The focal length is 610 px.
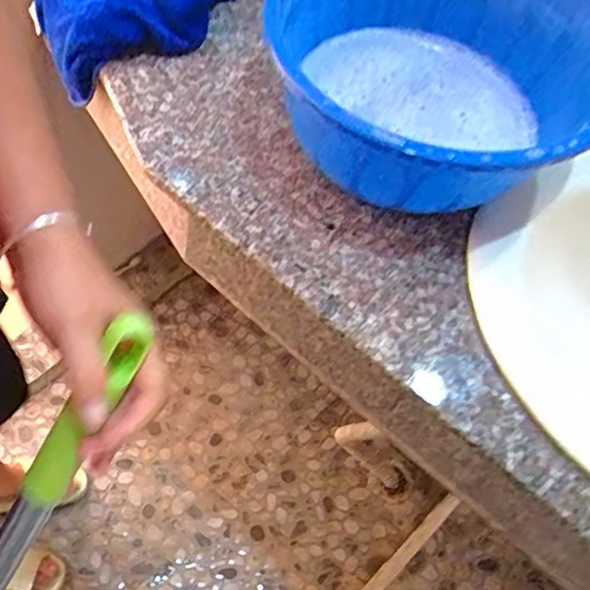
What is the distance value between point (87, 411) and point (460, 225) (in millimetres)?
418

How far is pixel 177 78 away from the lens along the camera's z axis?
26.25 inches

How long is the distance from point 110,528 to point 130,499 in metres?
0.064

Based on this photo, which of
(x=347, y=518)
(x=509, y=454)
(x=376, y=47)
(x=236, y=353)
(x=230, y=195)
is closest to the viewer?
(x=509, y=454)

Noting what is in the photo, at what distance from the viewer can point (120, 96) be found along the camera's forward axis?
63.8 cm

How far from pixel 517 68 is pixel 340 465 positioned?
30.42 inches

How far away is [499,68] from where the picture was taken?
27.27 inches

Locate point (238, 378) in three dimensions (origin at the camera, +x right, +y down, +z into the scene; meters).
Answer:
(-0.120, 0.179, 1.270)

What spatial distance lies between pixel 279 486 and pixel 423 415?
0.683m

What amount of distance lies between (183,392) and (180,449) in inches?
4.89

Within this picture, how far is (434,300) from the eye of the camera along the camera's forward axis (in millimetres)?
577

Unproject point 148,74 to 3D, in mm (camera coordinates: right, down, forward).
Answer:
(-155, -221, 662)

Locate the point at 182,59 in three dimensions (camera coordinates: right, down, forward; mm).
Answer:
(-123, -239, 679)

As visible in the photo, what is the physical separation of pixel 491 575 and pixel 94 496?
707 millimetres

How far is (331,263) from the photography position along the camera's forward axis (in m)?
0.580

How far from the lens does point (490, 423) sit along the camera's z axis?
1.717 feet

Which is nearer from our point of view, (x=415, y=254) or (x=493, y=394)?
(x=493, y=394)

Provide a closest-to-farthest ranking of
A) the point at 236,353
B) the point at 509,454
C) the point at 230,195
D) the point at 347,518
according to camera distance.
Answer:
the point at 509,454, the point at 230,195, the point at 347,518, the point at 236,353

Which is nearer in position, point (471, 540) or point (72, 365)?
point (72, 365)

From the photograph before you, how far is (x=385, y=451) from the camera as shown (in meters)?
1.237

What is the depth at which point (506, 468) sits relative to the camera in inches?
20.01

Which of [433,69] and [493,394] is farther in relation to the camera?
[433,69]

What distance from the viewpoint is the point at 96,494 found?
107.7cm
